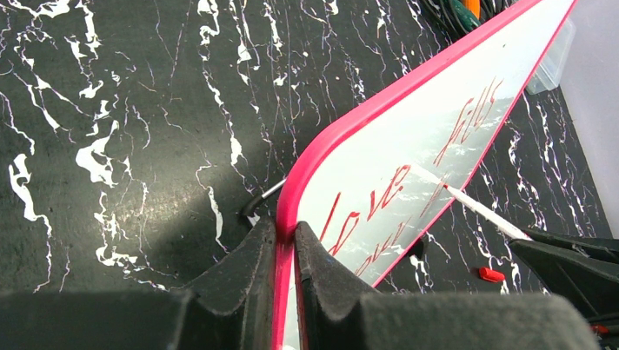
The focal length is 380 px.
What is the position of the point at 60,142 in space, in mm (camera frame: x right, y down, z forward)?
(-199, -26, 288)

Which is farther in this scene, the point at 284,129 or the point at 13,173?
the point at 284,129

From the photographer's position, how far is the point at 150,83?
1.109 feet

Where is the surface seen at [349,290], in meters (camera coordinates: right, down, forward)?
(0.008, 0.024, 0.078)

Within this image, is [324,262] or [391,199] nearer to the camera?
[324,262]

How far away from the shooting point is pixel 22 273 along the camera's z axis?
0.845ft

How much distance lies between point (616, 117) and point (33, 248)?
93.6 centimetres

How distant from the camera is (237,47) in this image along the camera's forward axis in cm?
39.6

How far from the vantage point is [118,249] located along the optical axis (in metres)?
0.294

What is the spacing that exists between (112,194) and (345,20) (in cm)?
35.6

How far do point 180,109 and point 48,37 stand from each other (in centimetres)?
12.0

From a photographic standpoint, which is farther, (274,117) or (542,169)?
(542,169)

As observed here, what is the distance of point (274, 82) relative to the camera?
1.347 ft

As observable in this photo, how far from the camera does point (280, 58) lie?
42.2 cm

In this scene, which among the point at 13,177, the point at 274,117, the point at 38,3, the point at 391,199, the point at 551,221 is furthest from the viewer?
the point at 551,221

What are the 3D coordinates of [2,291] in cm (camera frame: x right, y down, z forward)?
(-21.7, 8.2, 25.0)

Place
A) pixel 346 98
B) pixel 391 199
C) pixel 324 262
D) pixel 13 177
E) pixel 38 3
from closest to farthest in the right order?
pixel 324 262 → pixel 391 199 → pixel 13 177 → pixel 38 3 → pixel 346 98

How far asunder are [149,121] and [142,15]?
0.348 ft

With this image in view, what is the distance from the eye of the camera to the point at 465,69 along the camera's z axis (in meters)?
0.195

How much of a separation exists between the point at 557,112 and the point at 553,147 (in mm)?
87

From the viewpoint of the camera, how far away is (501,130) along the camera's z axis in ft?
2.058

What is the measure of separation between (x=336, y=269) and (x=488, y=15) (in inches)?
28.13

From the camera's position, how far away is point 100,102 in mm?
311
